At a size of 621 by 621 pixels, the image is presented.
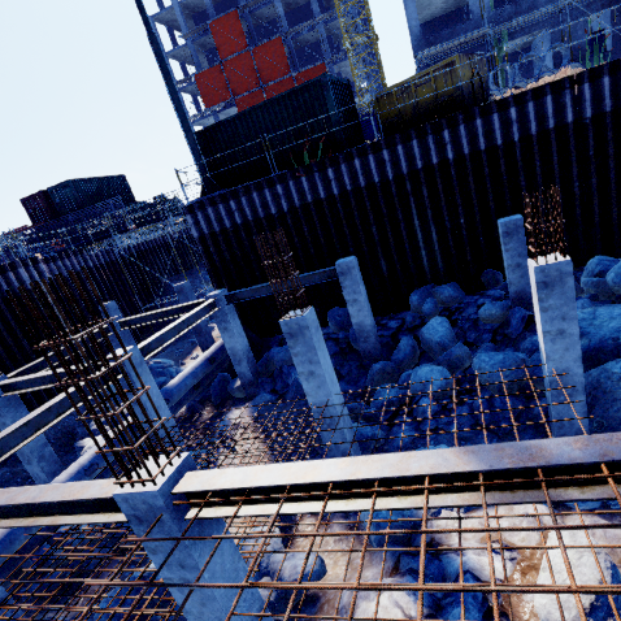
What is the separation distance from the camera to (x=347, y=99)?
16.6m

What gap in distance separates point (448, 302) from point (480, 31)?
1715 centimetres

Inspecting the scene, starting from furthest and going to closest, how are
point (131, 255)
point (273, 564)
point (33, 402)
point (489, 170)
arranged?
point (131, 255) > point (33, 402) > point (489, 170) > point (273, 564)

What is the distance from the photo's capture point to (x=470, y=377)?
36.7 feet

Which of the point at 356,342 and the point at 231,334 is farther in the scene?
the point at 231,334

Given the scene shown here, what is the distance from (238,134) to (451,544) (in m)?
15.8

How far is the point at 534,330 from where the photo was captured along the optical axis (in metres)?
11.5

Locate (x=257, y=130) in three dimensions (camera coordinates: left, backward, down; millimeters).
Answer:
(1940, -16608, -6823)

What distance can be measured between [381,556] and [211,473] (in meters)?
4.73

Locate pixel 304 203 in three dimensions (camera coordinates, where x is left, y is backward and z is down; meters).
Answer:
(0.15, -15.65, -3.89)

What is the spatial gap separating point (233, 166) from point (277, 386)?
9.10m

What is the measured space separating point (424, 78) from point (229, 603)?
14.5 metres

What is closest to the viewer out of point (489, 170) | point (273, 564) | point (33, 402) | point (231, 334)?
point (273, 564)

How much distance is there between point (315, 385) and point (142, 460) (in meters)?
5.30

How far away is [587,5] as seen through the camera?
2323 cm

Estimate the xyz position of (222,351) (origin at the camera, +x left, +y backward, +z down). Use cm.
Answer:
(367, -1793, 180)

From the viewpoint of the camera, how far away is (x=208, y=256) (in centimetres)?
1749

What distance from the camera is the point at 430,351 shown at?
1293cm

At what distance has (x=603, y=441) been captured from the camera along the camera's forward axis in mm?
3062

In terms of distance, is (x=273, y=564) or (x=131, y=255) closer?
(x=273, y=564)

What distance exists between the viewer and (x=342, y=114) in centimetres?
1585

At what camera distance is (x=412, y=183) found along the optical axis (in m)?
14.2

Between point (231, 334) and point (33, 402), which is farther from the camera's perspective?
point (33, 402)
